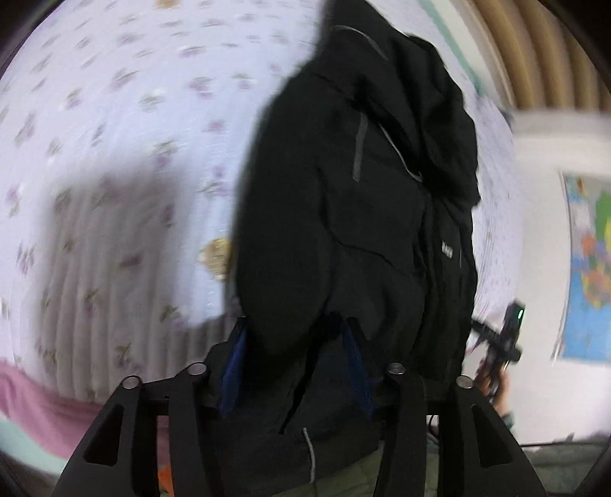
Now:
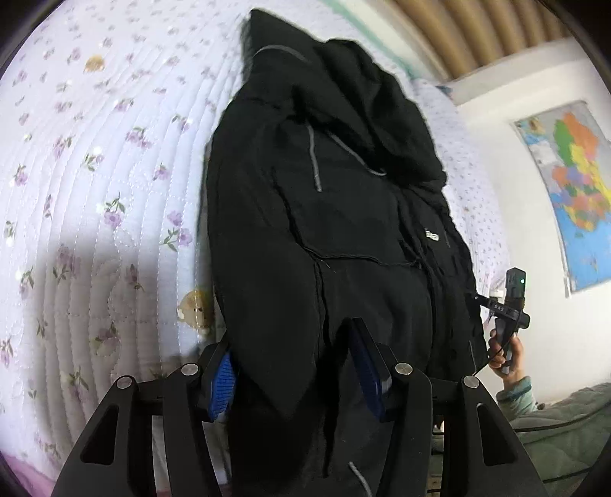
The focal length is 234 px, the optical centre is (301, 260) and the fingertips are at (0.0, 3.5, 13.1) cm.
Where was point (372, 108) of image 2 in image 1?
[428, 115]
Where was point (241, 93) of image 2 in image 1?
[310, 66]
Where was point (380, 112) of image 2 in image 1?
[435, 122]
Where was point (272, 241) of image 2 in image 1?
[301, 216]
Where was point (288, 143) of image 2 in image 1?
[339, 127]
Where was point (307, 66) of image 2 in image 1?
[378, 57]
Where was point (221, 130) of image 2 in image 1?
[283, 100]
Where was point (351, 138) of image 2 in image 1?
[401, 138]
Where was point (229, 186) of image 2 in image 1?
[277, 155]
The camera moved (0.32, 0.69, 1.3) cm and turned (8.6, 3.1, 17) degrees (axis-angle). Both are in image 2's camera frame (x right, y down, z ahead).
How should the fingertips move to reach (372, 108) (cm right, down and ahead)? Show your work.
In image 1: (428, 115)
Lens distortion: too large to triangulate
Depth: about 21.2 cm
Right of the camera: about 8.0 cm
Down from the camera: about -17.0 cm
Offset = (right, down, depth) - fingertips = (8.0, -17.0, 21.2) - (0.0, 3.5, 13.1) = (8.0, -20.5, 8.1) cm
Between the fingers? no
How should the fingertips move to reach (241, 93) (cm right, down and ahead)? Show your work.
In image 1: (310, 66)
Lens distortion: too large to triangulate
Depth: about 15.3 cm
Right of the camera: about -5.0 cm
Down from the camera: about -13.9 cm
Offset = (right, down, depth) - fingertips = (-5.0, -13.9, 15.3) - (0.0, 3.5, 13.1) = (-5.0, -17.4, 2.2) cm
Between the fingers? no
